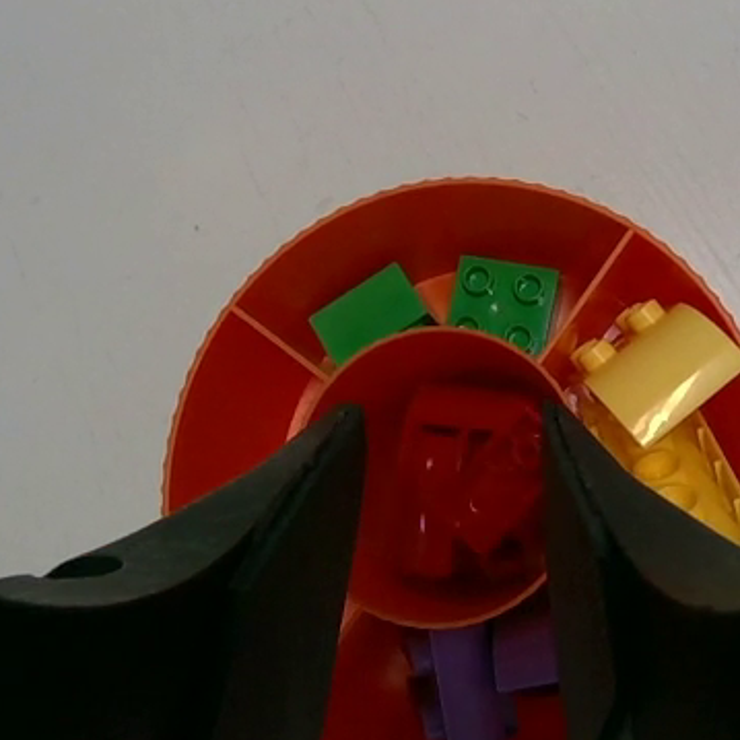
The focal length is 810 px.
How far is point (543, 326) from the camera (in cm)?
24.1
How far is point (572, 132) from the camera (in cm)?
30.5
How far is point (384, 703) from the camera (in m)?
0.197
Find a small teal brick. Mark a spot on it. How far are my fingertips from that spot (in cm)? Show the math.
Where the fingertips would meet: at (450, 423), depth ~ 14.9 cm
Small teal brick: at (506, 299), depth ~ 24.5 cm
Forward = object depth - fingertip depth = 24.5 - 14.9 = 9.6 cm
Right of the fingertips ~ 1.3 cm
Down from the fingertips ~ -2.7 cm
Distance = sqrt(forward**2 + right**2 + down**2) = sqrt(9.6**2 + 1.3**2 + (-2.7)**2) = 10.1 cm
